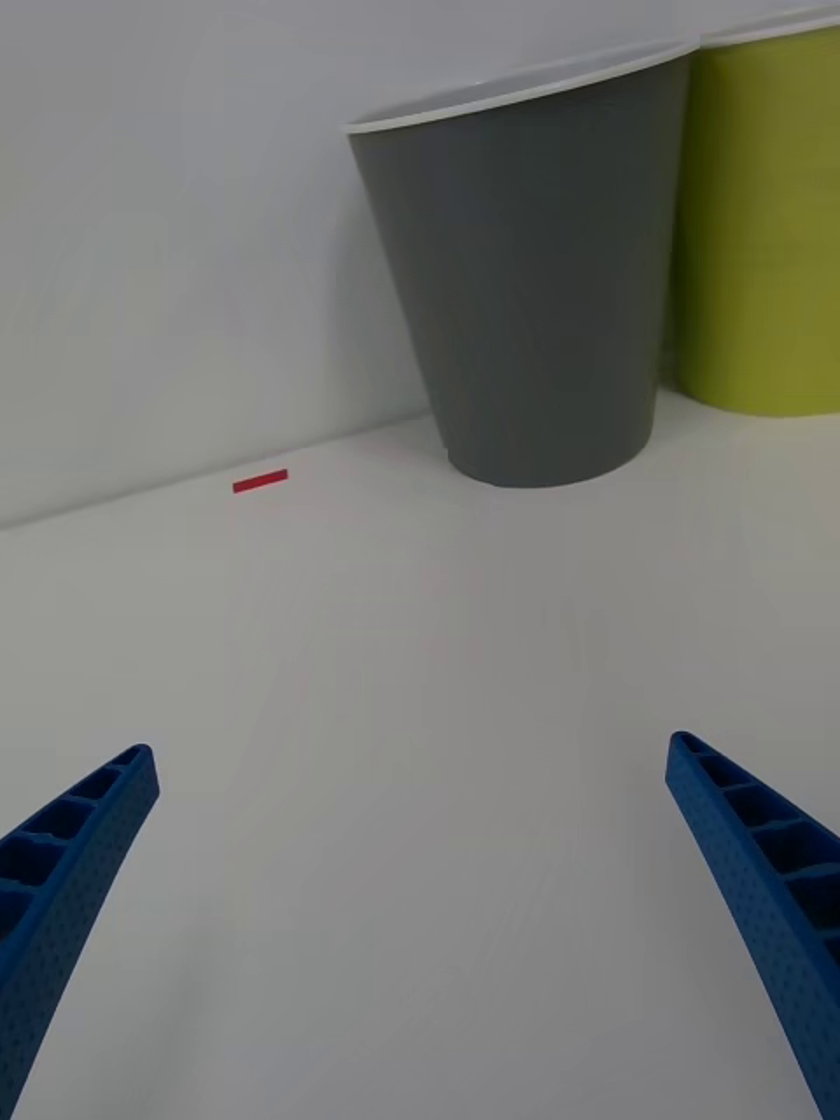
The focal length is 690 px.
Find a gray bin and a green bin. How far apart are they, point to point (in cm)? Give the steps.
Gray bin: pixel (534, 296), depth ~ 38.8 cm
Green bin: pixel (770, 228), depth ~ 41.6 cm
Difference across the image ~ 15.9 cm
Depth difference = 41.6 - 38.8 = 2.8 cm
Total distance = sqrt(difference across the image**2 + depth difference**2) = sqrt(15.9**2 + 2.8**2) = 16.1 cm
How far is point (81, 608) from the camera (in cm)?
45.3
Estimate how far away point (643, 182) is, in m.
0.362
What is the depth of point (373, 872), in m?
0.265
